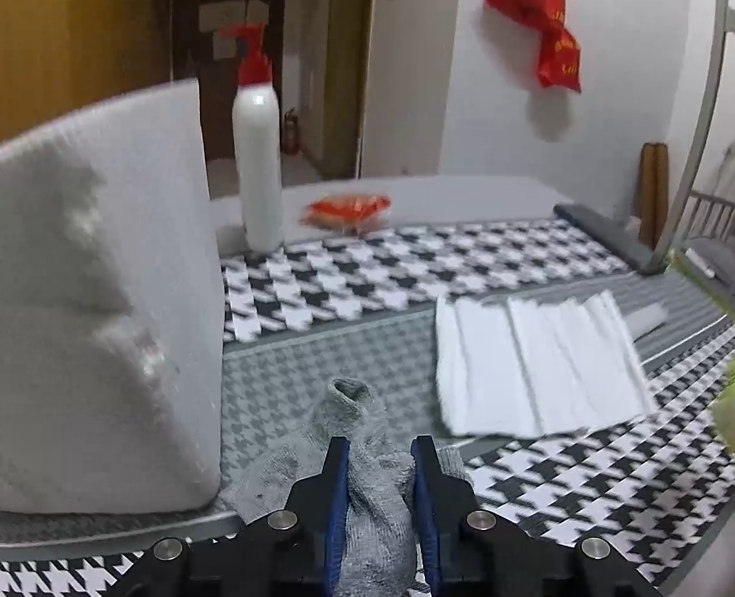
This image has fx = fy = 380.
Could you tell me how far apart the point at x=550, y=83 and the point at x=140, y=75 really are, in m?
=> 2.182 m
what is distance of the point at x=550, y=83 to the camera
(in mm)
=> 1188 mm
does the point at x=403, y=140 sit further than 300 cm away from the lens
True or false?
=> false
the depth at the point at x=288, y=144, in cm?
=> 340.5 cm
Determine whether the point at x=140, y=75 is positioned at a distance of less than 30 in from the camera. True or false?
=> false
